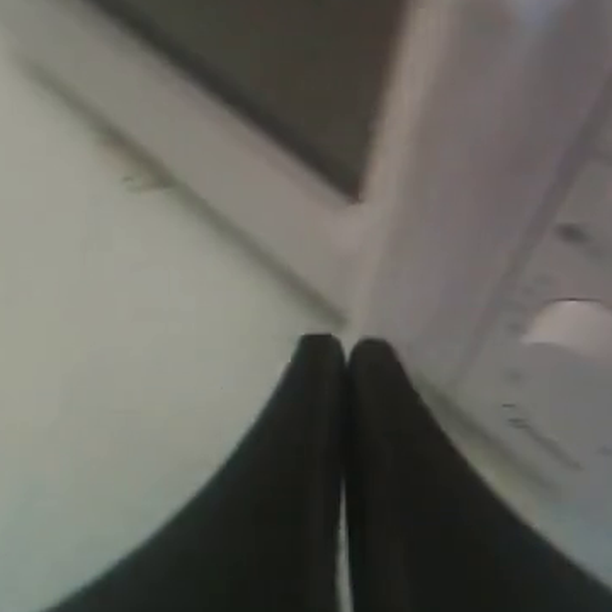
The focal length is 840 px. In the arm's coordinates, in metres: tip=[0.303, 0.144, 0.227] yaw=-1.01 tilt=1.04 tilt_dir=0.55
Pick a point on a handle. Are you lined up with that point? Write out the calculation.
Handle: pixel (470, 141)
Going straight down, the gripper lands: below the image
Offset right in the image ≈ 0.028 m
Offset up in the image ≈ 0.083 m
Image right, in the arm's axes = (cos(yaw), sin(yaw)) = (cos(-1.01), sin(-1.01)) = (0.532, -0.847)
Image up, in the arm's axes = (-sin(yaw), cos(yaw)) = (0.847, 0.532)
Move = offset right × image right + offset up × image up = 0.028 × (0.532, -0.847) + 0.083 × (0.847, 0.532) = (0.085, 0.020) m
Goal = tip + move = (0.303, 0.144) + (0.085, 0.020) = (0.388, 0.164) m
Length of the move = √(0.085² + 0.020²) = 0.087 m
Lined up (within 0.02 m)? 0.087 ≥ 0.02, so no
